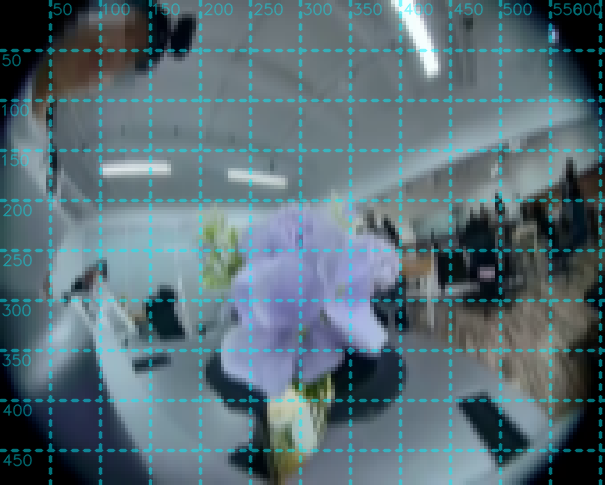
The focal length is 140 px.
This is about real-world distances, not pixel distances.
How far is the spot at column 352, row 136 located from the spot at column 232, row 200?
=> approx 3.5 metres
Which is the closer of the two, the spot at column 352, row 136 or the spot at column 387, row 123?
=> Should be the spot at column 387, row 123.
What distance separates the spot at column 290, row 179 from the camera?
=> Roughly 4.1 metres from the viewpoint.
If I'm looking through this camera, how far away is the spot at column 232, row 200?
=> The camera is 3.5 metres from the spot at column 232, row 200.
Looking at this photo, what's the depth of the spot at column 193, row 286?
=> Around 2.6 metres.
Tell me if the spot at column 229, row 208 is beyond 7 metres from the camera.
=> No.
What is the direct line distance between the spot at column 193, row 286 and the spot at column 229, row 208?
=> roughly 2.1 metres
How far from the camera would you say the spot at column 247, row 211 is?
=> Estimated at 3.8 metres.
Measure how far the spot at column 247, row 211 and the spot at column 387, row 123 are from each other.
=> approx 4.1 metres
